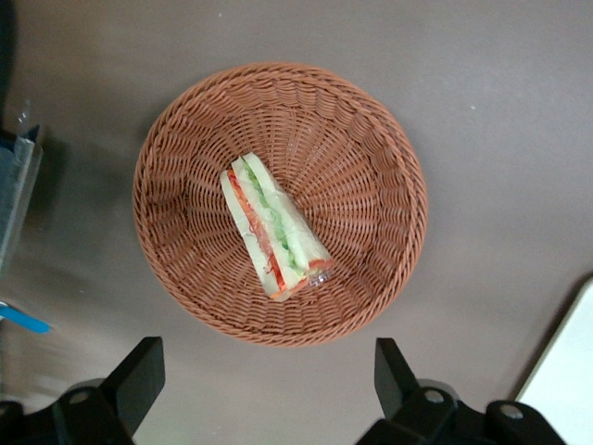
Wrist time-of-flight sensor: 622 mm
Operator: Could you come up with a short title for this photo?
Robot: Lunch in a Wicker Basket
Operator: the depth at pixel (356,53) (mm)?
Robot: 351 mm
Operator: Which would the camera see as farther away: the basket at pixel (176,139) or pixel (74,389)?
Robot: the basket at pixel (176,139)
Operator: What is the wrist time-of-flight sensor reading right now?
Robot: The wrist time-of-flight sensor reads 622 mm.
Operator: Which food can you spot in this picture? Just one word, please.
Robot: Sandwich
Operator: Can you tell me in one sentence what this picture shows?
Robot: A wrapped sandwich lies in a round woven basket on a gray surface, with black gripper parts at the bottom edge and a few other objects partly visible at the sides.
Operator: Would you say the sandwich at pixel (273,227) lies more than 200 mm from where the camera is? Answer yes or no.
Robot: yes
